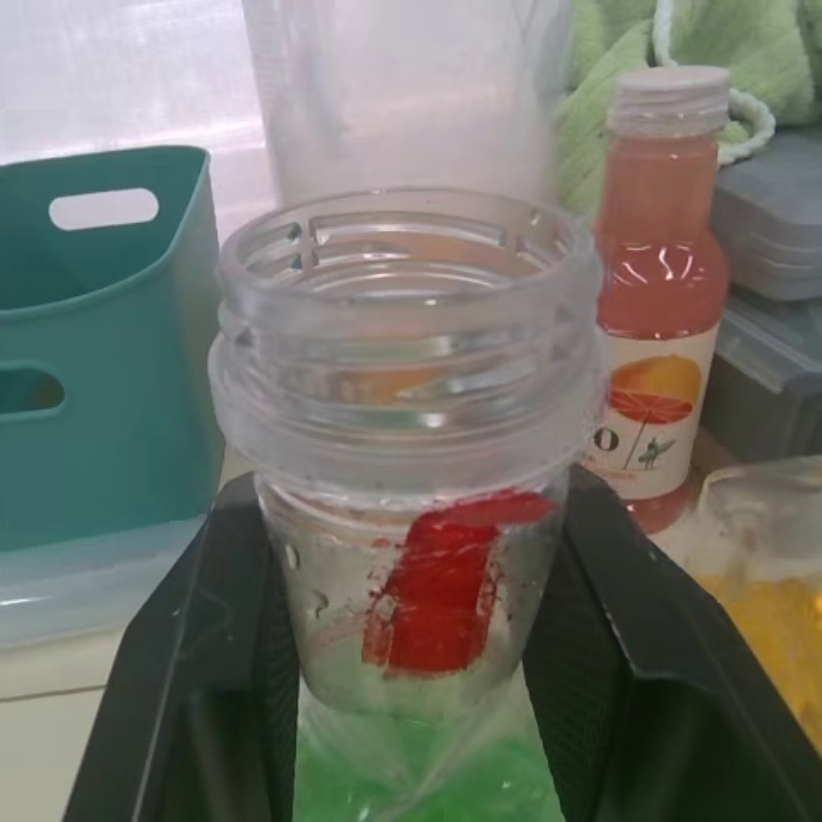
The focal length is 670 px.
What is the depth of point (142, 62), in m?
0.59
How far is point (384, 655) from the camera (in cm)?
6.9
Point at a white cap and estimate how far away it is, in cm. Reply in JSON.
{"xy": [682, 101], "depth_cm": 23.4}
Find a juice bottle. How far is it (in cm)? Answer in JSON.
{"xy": [663, 298], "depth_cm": 26.1}
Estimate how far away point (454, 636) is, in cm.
6.6
